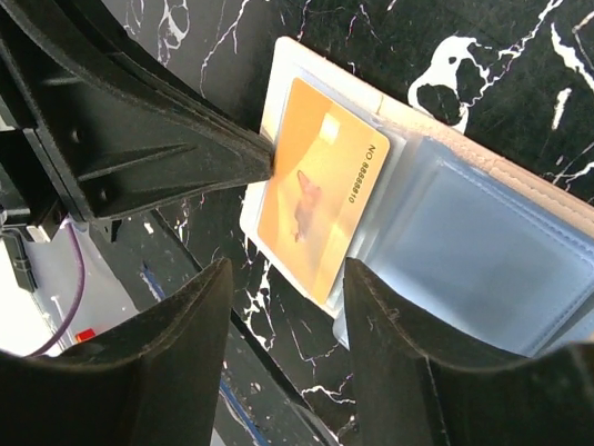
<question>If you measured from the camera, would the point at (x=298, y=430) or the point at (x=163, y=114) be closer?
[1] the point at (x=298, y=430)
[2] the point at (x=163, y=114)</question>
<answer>[2]</answer>
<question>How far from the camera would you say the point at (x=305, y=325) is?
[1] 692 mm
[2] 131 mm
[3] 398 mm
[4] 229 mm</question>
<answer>[4]</answer>
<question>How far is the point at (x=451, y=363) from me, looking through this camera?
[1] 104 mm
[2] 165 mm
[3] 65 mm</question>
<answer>[3]</answer>
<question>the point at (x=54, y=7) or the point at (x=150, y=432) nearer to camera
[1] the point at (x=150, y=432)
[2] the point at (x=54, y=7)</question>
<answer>[1]</answer>
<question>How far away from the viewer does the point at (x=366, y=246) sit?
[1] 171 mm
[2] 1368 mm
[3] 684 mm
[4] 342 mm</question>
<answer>[1]</answer>
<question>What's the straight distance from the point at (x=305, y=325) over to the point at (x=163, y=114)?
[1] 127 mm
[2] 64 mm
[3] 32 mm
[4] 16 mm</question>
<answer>[1]</answer>
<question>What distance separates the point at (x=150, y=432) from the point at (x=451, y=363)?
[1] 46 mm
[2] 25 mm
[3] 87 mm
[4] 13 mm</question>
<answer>[1]</answer>
